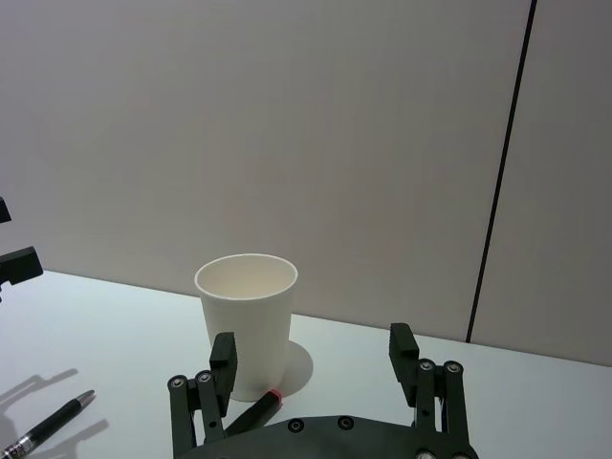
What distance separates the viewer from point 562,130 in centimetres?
32.7

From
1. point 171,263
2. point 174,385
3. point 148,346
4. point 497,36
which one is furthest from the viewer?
point 171,263

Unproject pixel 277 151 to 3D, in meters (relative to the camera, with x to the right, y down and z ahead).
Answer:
(-0.028, -0.086, 0.414)

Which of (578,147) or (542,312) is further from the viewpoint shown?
(542,312)

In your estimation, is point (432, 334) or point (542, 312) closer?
point (542, 312)

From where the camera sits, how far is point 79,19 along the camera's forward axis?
42.2 cm

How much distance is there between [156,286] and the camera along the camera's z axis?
1.774 ft

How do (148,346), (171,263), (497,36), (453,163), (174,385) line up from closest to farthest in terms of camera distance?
(174,385) < (497,36) < (453,163) < (148,346) < (171,263)

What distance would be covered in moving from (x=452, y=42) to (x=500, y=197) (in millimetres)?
151

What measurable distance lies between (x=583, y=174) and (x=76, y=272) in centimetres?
66.1

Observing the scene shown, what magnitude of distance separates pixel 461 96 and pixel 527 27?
7.0 cm

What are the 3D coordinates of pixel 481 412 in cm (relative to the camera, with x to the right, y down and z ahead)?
(16.6, 17.1, 34.9)

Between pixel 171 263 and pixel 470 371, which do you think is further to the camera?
pixel 171 263

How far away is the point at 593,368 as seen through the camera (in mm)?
395

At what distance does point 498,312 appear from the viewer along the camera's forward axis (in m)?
0.409

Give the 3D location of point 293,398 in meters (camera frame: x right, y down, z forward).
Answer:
(-0.010, 0.162, 0.360)

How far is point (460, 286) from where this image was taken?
0.411 meters

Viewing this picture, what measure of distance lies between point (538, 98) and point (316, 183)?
0.219m

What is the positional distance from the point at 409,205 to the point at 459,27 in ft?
0.548

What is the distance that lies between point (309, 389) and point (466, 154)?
0.275 metres

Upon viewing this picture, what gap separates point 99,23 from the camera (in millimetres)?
417

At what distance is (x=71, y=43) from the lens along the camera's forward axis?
1.432 ft

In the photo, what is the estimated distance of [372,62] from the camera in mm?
353
